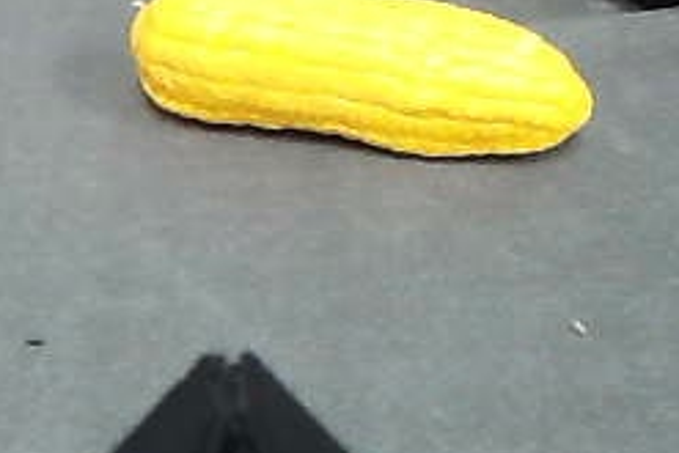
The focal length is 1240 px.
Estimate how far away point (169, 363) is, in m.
0.297
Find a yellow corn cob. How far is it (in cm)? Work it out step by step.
Location: (240, 45)
Opposite edges: (133, 28), (592, 101)
Apparent size = √((592 - 133)² + (101 - 28)²) = 465 px
Real size ≈ 13.4 cm
Depth = focal length · real size / apparent size = 1240 · 13.4 / 465 = 35.7 cm
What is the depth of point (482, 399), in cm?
28.5
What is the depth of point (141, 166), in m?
0.365
